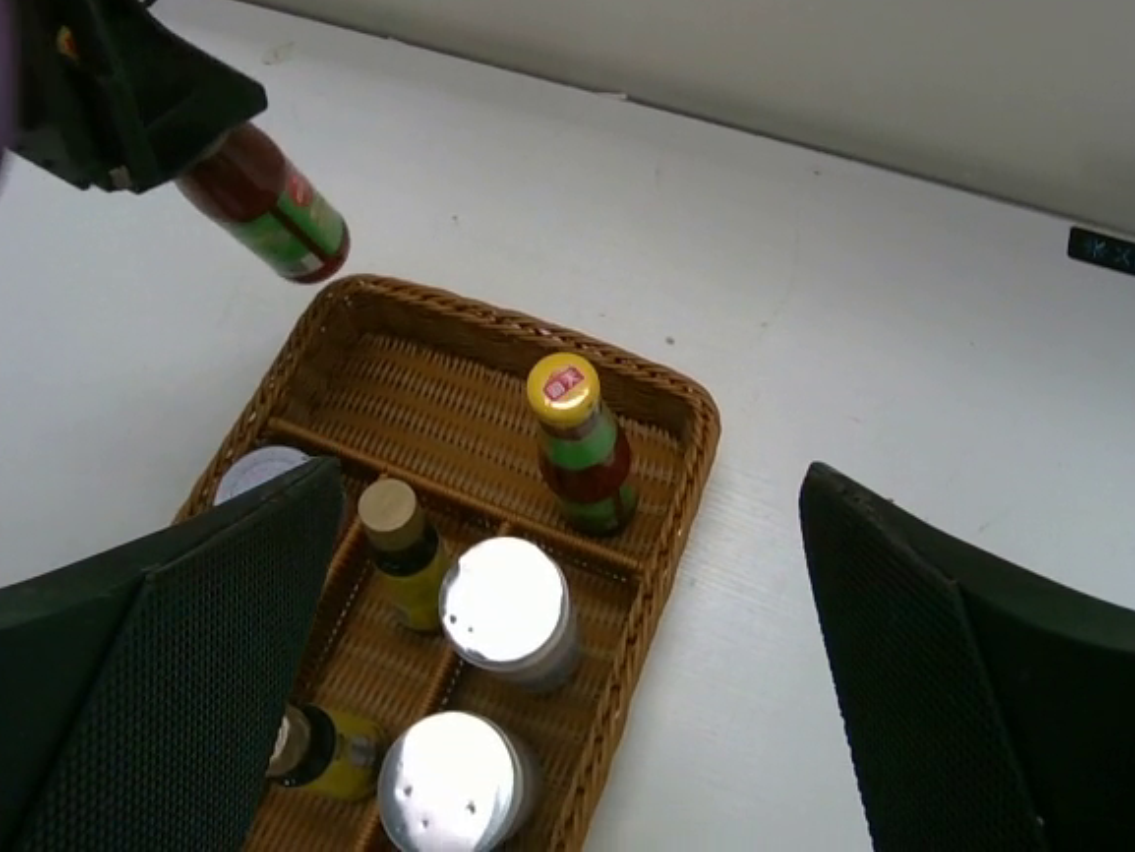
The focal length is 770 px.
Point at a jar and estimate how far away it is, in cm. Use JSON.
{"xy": [506, 607], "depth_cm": 34.9}
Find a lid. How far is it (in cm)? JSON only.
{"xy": [449, 774], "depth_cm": 31.9}
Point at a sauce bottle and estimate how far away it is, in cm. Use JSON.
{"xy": [242, 183], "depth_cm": 38.5}
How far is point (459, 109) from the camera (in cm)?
68.6
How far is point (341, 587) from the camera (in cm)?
47.2
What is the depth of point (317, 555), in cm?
13.9
